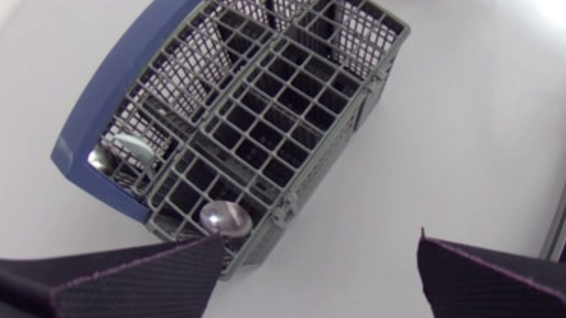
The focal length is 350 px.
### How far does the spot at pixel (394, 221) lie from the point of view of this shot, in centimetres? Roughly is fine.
31cm

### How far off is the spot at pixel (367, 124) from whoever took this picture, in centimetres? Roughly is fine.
34cm

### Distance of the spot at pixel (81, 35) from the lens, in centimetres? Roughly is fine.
41cm

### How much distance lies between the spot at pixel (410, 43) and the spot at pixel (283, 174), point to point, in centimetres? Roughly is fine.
24cm

